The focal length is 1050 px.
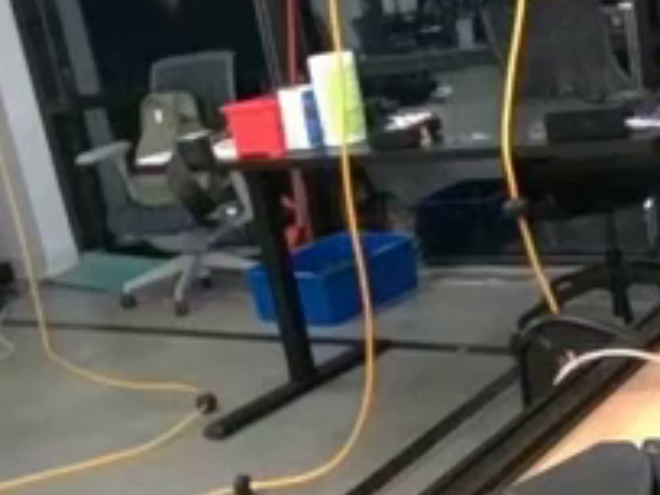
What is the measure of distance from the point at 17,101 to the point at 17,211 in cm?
51.4

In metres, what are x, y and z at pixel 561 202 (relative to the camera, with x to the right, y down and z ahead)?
(0.524, -0.103, 2.326)

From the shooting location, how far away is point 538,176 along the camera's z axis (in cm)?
234.2

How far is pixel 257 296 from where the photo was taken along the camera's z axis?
4407 mm

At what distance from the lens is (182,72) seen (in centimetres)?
477.9

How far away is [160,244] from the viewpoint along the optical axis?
5304 millimetres

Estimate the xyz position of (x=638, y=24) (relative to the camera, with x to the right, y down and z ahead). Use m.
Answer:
(1.041, -0.754, 3.453)

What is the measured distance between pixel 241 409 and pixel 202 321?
1.204 m

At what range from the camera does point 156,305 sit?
4.778 m

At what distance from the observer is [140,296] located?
4.922 meters

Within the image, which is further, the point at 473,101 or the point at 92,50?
the point at 92,50

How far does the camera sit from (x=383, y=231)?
13.686 ft

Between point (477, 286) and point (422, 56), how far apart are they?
3.022ft

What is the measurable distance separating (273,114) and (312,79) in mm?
141

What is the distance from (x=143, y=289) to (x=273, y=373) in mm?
1524

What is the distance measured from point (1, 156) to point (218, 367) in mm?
1962

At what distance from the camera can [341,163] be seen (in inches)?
101.77

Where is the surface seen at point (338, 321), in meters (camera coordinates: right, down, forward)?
(0.040, 0.260, 3.673)

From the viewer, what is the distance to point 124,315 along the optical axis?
15.598 ft
